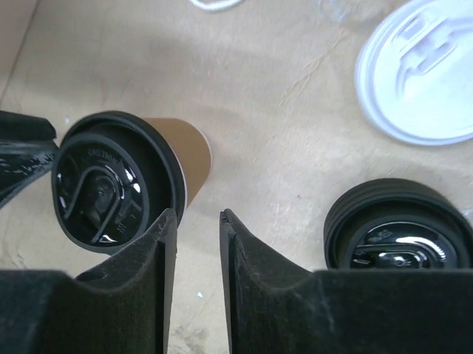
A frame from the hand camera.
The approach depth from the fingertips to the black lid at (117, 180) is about 0.027 metres.
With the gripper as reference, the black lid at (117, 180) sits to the left.
